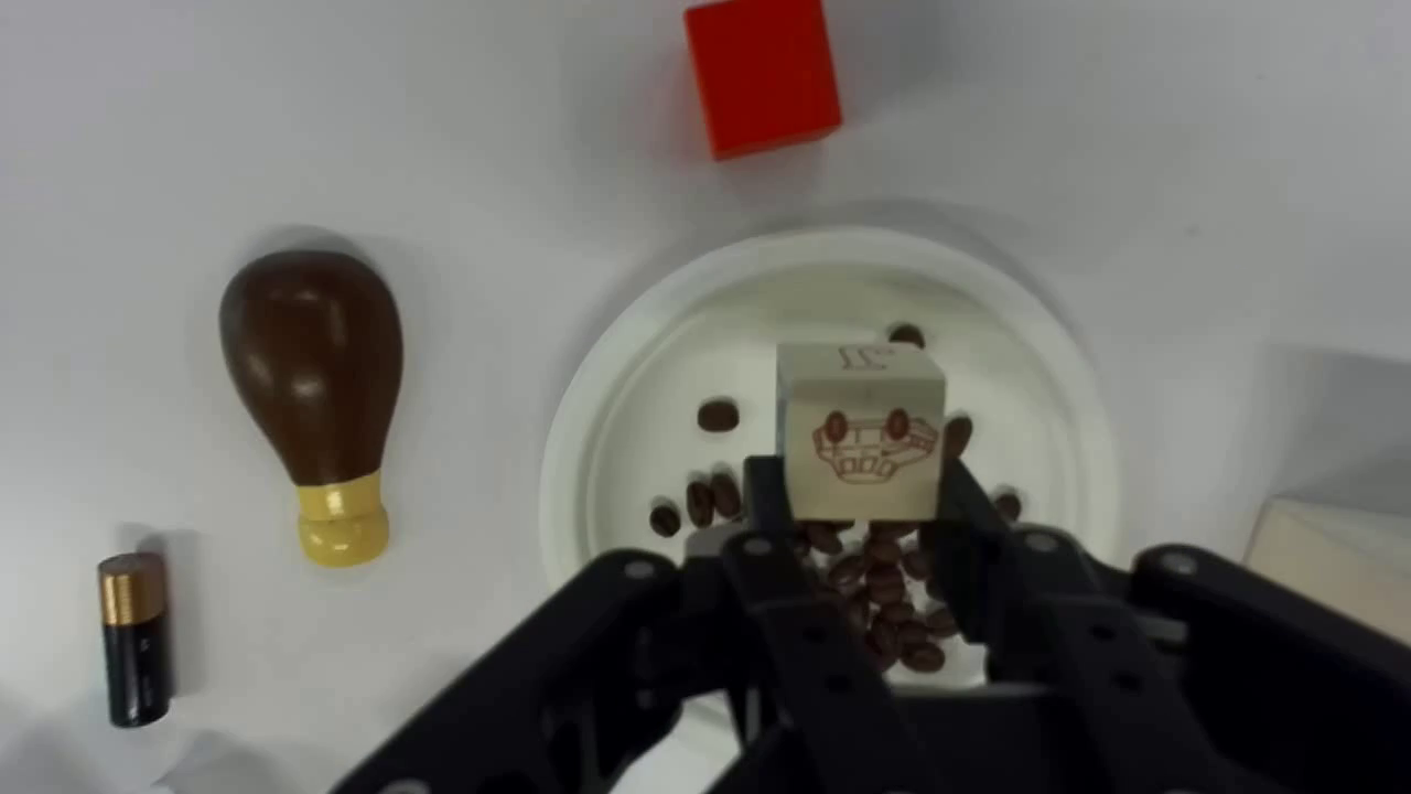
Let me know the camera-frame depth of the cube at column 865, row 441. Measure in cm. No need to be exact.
I'd estimate 15 cm.
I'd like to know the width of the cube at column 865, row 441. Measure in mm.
About 32 mm, judging by the image.
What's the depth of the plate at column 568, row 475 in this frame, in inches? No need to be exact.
8 in.
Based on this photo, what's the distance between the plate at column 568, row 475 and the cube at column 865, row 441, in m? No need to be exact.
Straight line: 0.09 m.
